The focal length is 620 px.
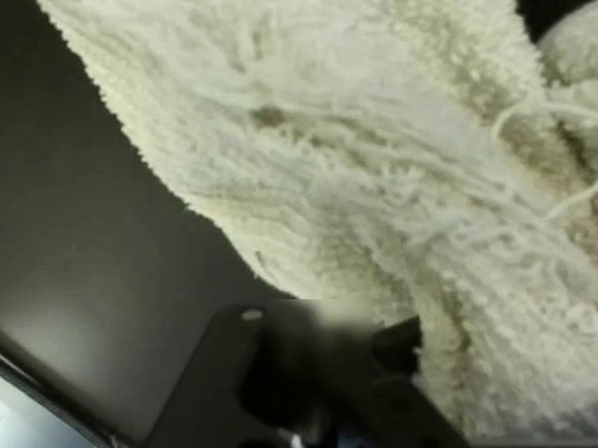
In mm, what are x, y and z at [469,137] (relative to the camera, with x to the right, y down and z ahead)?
(35, -18, 125)

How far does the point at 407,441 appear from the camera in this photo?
0.088 metres

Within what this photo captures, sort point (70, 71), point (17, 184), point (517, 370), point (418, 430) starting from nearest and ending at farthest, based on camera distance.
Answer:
1. point (418, 430)
2. point (517, 370)
3. point (70, 71)
4. point (17, 184)

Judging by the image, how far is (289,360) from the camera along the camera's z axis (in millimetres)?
123

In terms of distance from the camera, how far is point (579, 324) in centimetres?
11.5

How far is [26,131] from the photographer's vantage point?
0.814ft

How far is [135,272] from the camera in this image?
263mm

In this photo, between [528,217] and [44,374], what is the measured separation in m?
0.332

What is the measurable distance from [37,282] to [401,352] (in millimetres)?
236

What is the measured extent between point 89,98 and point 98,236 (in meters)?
0.066

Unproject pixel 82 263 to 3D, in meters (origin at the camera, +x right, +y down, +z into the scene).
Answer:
(-0.093, 0.017, 0.281)

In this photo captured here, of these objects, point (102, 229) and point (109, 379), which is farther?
point (109, 379)

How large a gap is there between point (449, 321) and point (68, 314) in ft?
0.790

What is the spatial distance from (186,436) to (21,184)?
0.671 ft

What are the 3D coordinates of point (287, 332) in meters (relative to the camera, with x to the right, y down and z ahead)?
(-0.002, 0.022, 0.125)

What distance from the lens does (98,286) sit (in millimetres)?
287

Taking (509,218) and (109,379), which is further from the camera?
(109,379)

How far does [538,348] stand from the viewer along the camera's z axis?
11.5cm

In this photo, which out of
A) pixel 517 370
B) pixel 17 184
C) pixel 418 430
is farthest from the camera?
pixel 17 184

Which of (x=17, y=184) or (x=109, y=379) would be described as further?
(x=109, y=379)

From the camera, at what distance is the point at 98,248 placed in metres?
0.268

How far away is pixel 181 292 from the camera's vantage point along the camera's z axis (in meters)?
0.254

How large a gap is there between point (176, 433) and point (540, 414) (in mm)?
66
